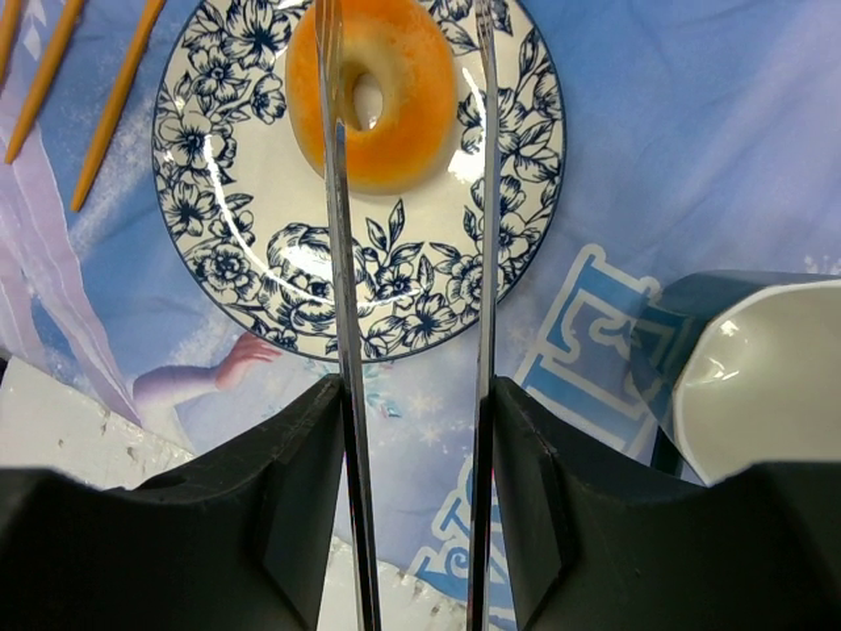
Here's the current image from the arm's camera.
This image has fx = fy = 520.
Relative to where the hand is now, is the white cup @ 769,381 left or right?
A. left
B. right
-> B. right
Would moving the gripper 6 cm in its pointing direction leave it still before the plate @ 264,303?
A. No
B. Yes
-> B. Yes
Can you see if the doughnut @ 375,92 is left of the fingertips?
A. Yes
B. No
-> A. Yes
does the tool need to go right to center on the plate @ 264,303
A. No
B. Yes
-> A. No
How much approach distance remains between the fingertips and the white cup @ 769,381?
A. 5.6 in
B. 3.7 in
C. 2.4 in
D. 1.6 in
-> C. 2.4 in
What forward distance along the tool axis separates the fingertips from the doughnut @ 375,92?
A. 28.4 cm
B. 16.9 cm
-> B. 16.9 cm
